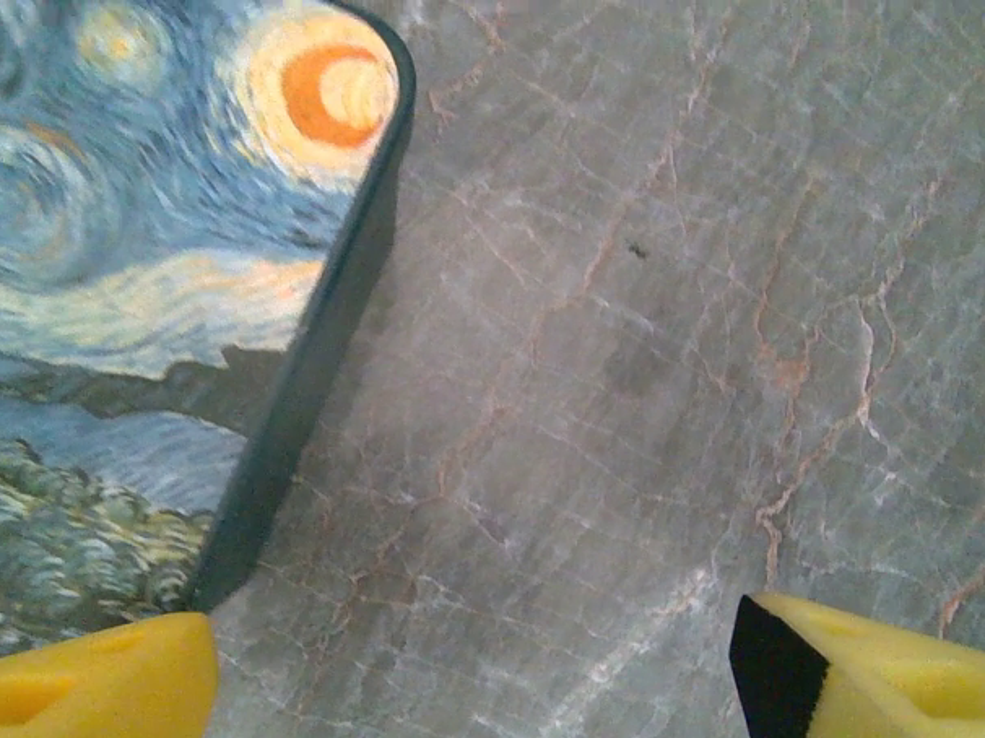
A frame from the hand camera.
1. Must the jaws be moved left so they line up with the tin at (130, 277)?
yes
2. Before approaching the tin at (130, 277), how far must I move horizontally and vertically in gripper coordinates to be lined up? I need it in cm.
left 5.7cm, up 4.3cm
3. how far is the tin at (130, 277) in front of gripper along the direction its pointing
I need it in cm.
3.3cm
